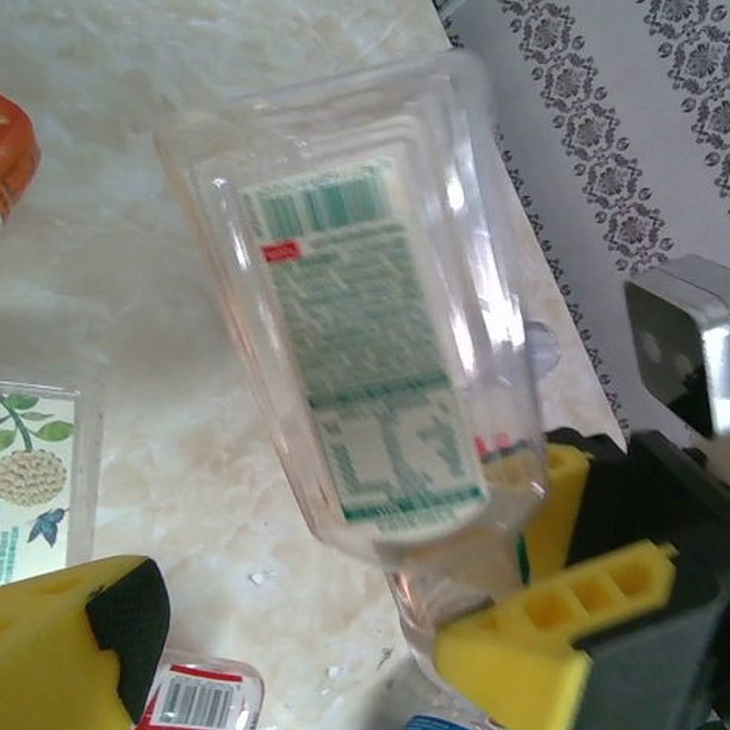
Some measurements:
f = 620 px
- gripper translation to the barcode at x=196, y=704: left 106 mm, down 154 mm and forward 88 mm
